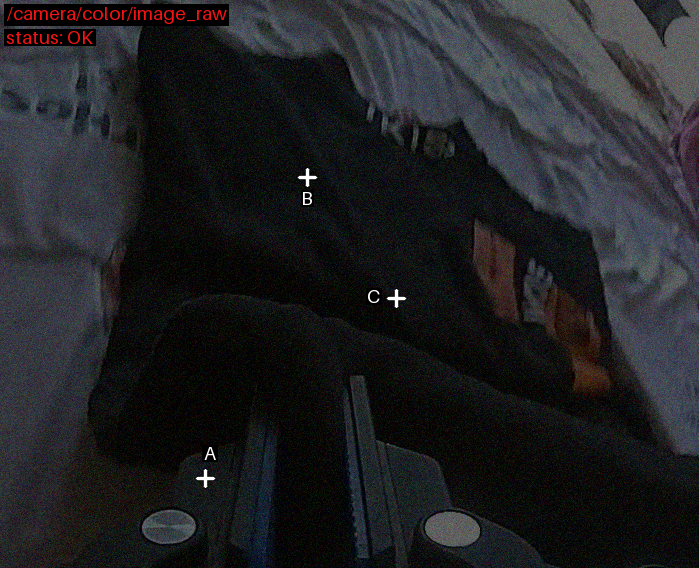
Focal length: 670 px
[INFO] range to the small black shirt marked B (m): 0.339
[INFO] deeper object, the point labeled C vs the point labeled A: point labeled C
